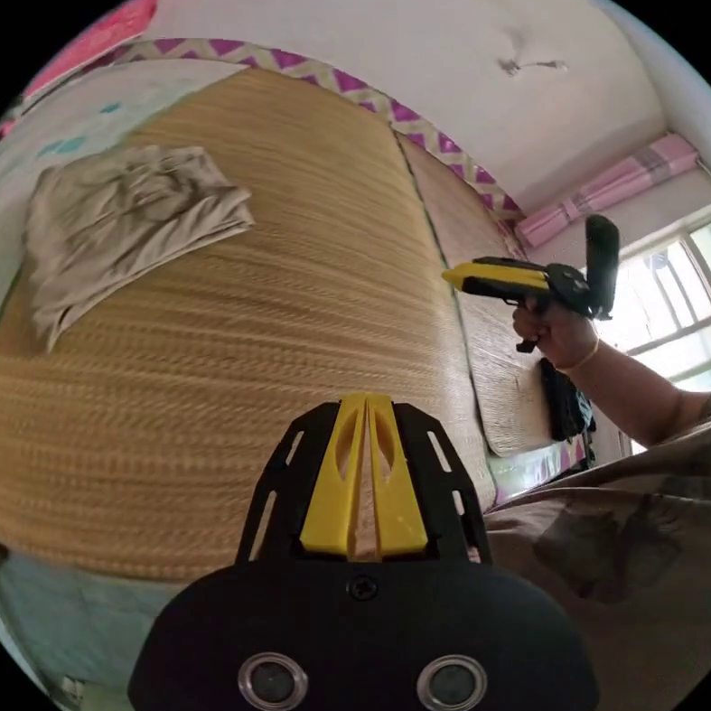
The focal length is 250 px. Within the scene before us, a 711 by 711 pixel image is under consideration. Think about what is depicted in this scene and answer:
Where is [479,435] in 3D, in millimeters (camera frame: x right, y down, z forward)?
(343, 213, 630)

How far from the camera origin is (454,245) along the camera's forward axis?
1.043 meters

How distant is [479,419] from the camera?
652 mm

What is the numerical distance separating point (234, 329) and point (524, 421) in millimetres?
1001

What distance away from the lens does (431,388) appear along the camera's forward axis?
57.4 cm

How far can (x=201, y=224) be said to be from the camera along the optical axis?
39.3cm

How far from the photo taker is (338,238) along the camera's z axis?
60.1 centimetres

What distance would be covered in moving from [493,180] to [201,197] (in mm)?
2612

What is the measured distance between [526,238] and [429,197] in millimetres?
1793

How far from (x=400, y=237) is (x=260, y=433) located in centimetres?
70.0

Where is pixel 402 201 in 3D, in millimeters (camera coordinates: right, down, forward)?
(173, -611, 905)

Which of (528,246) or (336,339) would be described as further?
(528,246)

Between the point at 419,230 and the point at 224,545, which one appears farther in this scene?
the point at 419,230

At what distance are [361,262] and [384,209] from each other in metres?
0.335

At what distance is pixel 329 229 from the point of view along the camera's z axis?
0.597 metres

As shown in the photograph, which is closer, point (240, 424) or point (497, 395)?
point (240, 424)

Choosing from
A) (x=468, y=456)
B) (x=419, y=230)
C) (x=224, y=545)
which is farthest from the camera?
(x=419, y=230)

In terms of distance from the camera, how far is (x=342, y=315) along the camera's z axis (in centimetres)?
51.0

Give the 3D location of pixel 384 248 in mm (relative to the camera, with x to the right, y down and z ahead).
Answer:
(77, -299, 685)

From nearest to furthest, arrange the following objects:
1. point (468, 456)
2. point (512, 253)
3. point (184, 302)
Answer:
point (184, 302) → point (468, 456) → point (512, 253)

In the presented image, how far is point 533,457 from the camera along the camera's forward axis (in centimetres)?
80.4

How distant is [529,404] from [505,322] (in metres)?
0.380

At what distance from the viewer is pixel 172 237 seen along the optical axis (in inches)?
14.11
